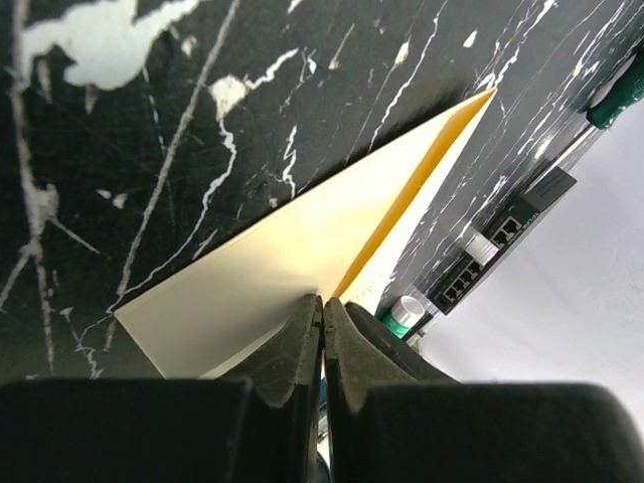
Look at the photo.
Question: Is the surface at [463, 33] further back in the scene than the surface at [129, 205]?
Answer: Yes

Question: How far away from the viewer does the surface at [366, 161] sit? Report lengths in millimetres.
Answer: 101 mm

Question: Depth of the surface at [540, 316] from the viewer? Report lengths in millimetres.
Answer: 740 mm

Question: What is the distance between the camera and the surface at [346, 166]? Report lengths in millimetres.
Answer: 100 mm

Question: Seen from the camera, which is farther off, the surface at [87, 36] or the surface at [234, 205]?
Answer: The surface at [234, 205]

